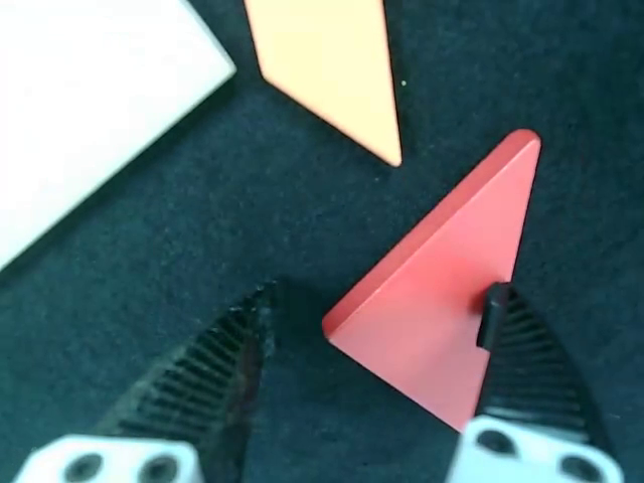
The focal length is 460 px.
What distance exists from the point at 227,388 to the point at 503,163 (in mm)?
80

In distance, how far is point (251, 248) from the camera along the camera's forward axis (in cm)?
11.6

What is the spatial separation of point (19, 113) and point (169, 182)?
3.4cm

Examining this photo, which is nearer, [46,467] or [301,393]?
[46,467]

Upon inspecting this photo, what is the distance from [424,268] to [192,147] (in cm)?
6.5

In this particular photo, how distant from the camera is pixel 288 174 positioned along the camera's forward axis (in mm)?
108

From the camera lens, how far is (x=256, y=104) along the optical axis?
102 millimetres

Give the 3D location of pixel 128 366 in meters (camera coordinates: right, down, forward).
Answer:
(-0.054, 0.038, 0.131)

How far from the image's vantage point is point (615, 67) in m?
0.100

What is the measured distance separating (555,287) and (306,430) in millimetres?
85

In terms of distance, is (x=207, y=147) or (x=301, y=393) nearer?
(x=207, y=147)

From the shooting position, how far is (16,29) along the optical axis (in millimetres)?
93

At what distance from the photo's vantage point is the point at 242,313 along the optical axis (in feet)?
0.363

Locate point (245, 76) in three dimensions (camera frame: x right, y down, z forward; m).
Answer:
(-0.015, -0.034, 0.099)

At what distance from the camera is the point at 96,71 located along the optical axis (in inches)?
3.80

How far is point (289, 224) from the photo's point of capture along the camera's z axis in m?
0.114

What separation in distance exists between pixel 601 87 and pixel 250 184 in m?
0.082

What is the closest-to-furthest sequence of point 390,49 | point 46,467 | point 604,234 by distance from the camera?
point 46,467
point 390,49
point 604,234

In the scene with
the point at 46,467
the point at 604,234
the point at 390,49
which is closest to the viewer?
the point at 46,467

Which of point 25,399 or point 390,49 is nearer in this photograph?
point 390,49

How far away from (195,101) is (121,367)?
8.0 centimetres

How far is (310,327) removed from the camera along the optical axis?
0.128 meters

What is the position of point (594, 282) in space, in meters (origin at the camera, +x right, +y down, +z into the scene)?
(0.075, 0.013, 0.124)
